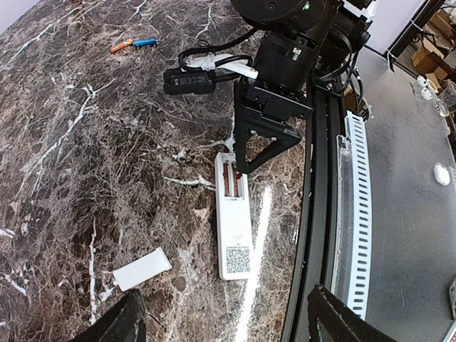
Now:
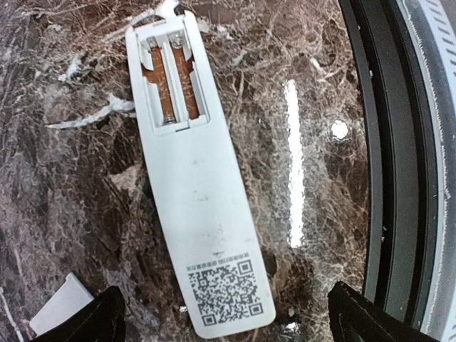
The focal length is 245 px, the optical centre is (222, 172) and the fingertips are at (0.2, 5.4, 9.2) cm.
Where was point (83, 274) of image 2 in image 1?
[166, 249]
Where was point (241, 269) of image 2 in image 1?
[245, 252]
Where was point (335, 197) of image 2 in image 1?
[282, 240]
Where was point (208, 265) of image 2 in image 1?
[234, 247]
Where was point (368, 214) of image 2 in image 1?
[296, 250]
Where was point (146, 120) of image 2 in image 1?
[221, 192]
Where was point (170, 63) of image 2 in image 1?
[231, 172]
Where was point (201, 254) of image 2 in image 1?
[232, 243]
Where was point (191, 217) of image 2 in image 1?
[232, 229]
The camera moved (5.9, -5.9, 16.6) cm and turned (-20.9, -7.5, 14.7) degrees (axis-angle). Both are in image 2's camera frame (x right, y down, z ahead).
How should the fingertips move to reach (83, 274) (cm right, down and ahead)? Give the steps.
Same point in image 1: (166, 249)
Lens distortion: too large to triangulate
Depth ≈ 10.9 cm
Right of the camera ≈ -7.5 cm
Down from the camera ≈ 5.5 cm
Offset = (right, down, depth) - fingertips = (-7.5, 5.5, 10.9) - (0.2, 5.4, 9.2) = (-7.7, 0.1, 1.7) cm
Between the fingers? no
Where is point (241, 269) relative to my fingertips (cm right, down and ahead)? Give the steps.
Same point in image 1: (245, 252)
Lens distortion: small
With the camera's turn undone = (245, 252) rotated by (20.9, 7.5, -14.7) degrees = (284, 149)
Shift in y = 149 - 269 = -120 px
Pixels from centre = 149 - 172 = -23 px
Depth = (focal length × move down - pixels from centre × move ahead) / shift = (245 × (-5.9) - (-23) × 16.6) / (-120) = (-1445.5 - (-381.8)) / (-120) = -1063.7 / (-120) = 8.9 cm
Right of the camera ≈ 0.7 cm
Down from the camera ≈ 3.8 cm
Offset = (right, down, depth) - fingertips = (0.7, 3.8, 8.9) - (0.2, 5.4, 9.2) = (0.5, -1.6, -0.3) cm
Between the fingers? maybe
